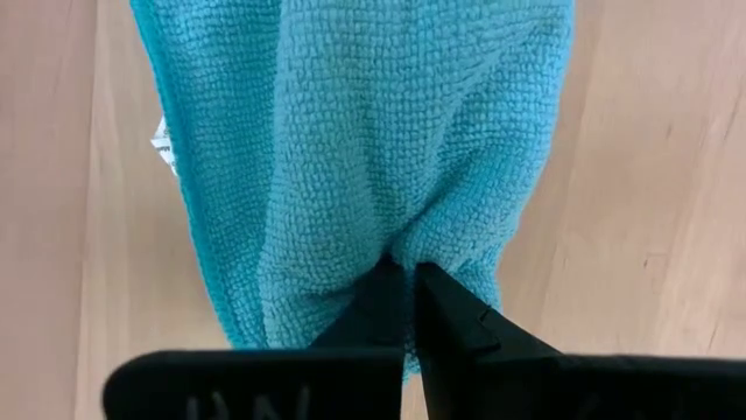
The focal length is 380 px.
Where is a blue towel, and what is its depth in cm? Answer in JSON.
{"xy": [373, 153], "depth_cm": 9.1}
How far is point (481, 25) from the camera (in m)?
0.086
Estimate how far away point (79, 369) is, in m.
0.100
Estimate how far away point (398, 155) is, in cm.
9.1
